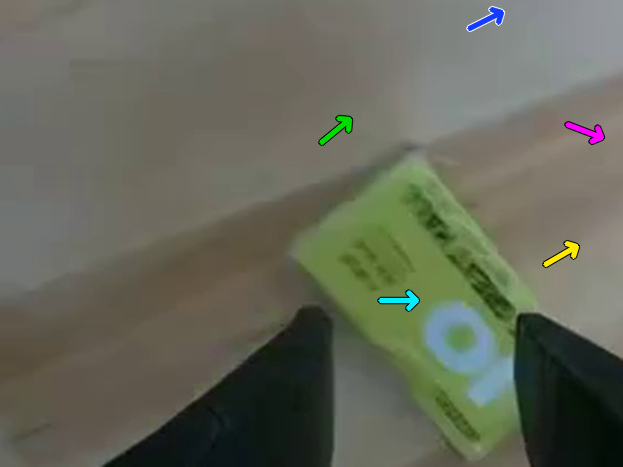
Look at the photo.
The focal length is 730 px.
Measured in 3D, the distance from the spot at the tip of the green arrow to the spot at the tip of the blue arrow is 3 cm.
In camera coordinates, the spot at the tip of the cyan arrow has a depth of 14 cm.
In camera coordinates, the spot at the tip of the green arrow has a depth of 14 cm.
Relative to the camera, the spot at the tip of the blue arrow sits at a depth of 13 cm.
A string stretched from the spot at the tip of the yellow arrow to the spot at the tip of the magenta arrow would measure 2 cm.
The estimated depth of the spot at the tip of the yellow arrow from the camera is 14 cm.
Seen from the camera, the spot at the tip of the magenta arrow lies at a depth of 14 cm.
